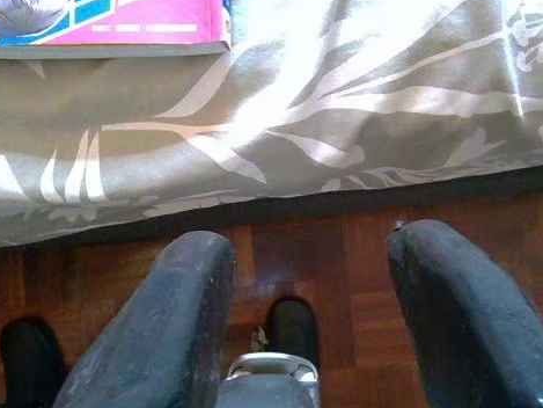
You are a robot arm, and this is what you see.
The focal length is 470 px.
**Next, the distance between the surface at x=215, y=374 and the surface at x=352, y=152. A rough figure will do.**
Roughly 8 inches.

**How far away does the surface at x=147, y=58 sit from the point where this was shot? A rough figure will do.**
10 inches.

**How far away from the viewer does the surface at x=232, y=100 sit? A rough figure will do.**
That's 10 inches.

